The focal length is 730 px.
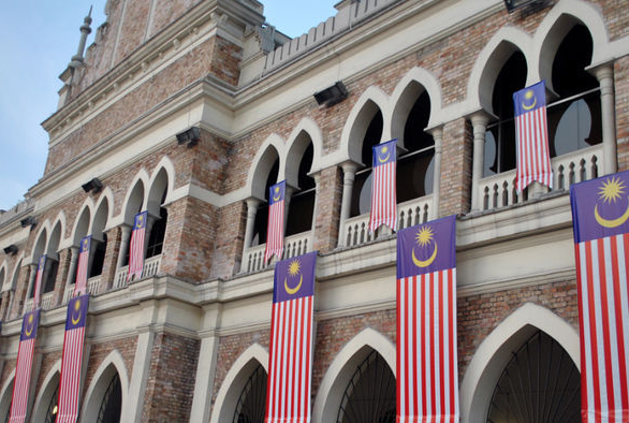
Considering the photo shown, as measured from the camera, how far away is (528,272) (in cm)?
914

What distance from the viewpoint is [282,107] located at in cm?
1434

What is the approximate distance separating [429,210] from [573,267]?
2.54 meters

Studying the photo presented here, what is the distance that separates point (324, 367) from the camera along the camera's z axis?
36.8ft

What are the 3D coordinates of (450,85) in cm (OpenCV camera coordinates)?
(203, -189, 1126)

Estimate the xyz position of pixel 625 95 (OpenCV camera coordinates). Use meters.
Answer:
(3.68, -1.37, 8.98)

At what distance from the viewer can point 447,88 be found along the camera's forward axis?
37.0 ft

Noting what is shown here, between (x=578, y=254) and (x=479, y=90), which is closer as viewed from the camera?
(x=578, y=254)

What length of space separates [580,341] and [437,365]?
6.31 feet

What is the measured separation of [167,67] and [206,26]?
1.56 meters

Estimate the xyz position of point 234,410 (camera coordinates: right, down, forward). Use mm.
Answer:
(-1436, 3575, 12983)

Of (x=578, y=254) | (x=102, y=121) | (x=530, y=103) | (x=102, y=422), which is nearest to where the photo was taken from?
(x=578, y=254)

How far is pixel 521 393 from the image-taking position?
12.1 meters

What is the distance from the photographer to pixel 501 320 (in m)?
9.16

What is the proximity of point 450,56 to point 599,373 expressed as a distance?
5589mm

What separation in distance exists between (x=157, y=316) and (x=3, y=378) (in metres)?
8.44

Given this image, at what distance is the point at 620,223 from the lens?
8.03 metres

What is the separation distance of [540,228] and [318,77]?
240 inches

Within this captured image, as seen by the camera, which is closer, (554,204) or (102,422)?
(554,204)

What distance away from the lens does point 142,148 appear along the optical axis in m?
16.7

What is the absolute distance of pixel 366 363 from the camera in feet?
40.1

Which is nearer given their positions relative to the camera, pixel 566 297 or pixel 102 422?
pixel 566 297

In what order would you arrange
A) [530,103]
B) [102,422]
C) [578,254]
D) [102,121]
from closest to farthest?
[578,254], [530,103], [102,422], [102,121]
